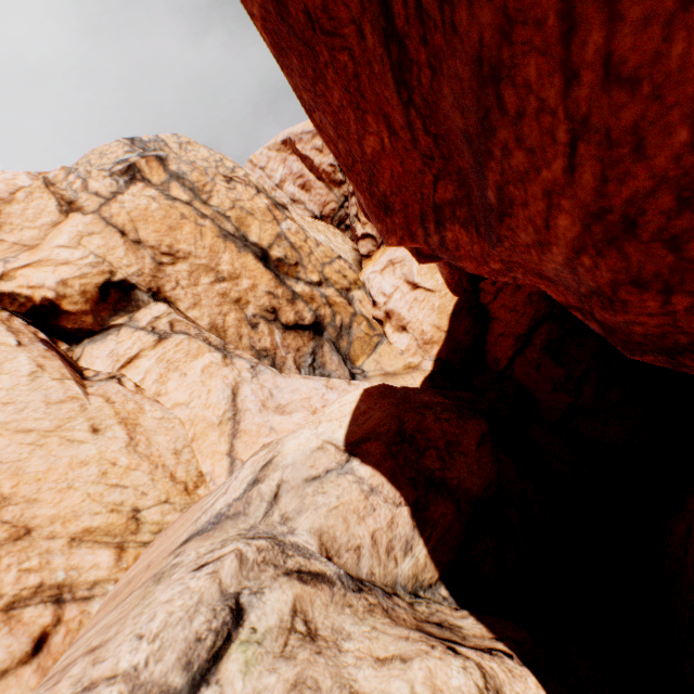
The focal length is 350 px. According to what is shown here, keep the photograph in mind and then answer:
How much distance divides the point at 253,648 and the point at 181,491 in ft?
22.8

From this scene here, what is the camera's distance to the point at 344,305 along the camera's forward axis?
2273 cm

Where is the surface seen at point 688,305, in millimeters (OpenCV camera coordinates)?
(1539, -188, 1565)

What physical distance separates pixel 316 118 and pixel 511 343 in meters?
18.3

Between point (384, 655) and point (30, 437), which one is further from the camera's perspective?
point (30, 437)

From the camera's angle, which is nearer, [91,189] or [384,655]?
[384,655]

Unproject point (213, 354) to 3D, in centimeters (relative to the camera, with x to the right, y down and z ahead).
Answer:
(-519, 27, 1344)

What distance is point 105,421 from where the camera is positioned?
1011 centimetres

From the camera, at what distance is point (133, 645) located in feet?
12.0

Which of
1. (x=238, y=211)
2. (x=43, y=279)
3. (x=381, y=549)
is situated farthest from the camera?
(x=238, y=211)

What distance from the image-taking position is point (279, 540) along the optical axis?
5.02m

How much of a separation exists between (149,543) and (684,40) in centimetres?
1083

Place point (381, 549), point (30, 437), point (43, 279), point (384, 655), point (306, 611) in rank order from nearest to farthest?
point (384, 655) < point (306, 611) < point (381, 549) < point (30, 437) < point (43, 279)

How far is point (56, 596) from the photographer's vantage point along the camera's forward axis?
6.58 meters

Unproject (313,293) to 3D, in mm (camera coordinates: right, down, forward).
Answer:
(-2076, -3369, 21781)

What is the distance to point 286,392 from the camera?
13.1 meters

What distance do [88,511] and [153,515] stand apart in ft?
4.61

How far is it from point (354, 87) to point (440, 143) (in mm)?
762

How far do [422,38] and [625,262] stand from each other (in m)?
1.56

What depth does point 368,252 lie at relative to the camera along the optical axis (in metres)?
28.1

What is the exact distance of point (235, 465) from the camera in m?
10.5

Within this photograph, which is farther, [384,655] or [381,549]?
[381,549]

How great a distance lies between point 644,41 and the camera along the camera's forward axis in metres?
1.08
